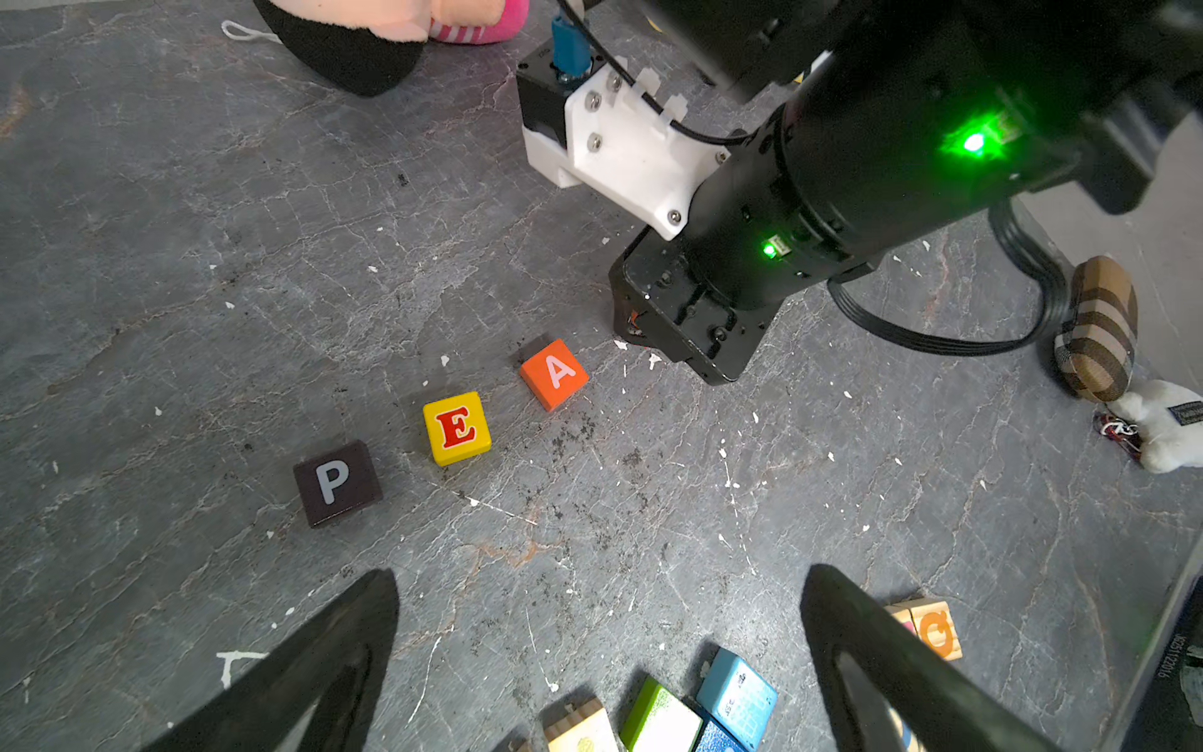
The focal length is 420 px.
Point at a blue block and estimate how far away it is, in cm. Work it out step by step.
Position in the image: (737, 695)
Endpoints: (718, 720), (759, 675)
Size in pixels = √((759 - 718)² + (720 - 675)²) = 61 px
Real size ≈ 2.9 cm
Distance = focal length × real size / size in pixels = 420 × 2.9 / 61 = 20.0 cm
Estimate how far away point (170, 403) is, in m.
0.207
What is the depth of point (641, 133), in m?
0.177
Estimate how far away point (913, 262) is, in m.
0.382
